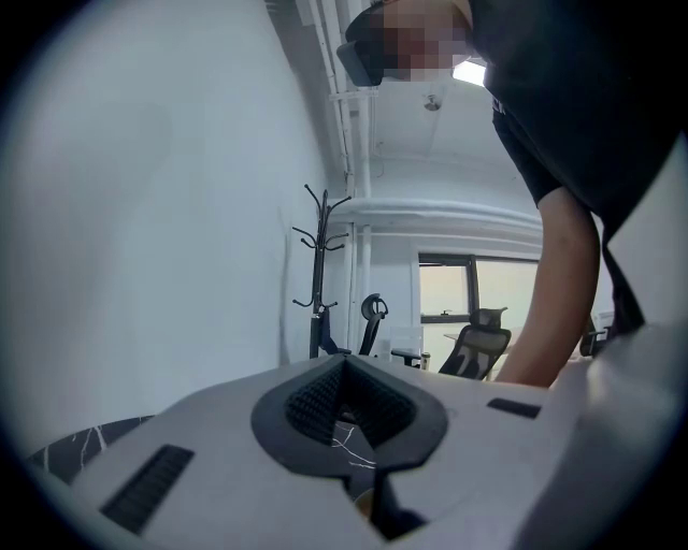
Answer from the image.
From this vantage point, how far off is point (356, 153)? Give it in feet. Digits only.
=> 5.7
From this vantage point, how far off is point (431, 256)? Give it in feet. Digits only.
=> 6.9
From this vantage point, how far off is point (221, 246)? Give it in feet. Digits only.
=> 1.7
